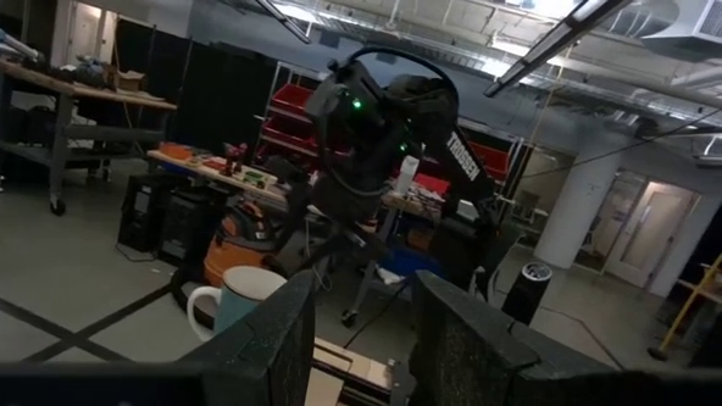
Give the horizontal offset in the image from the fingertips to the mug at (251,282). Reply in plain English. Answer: From here, 11.9 cm to the left.
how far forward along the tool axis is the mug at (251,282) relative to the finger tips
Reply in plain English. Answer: Still 36.2 cm.
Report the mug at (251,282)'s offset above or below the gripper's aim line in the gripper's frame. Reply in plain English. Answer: Go 19.4 cm down.
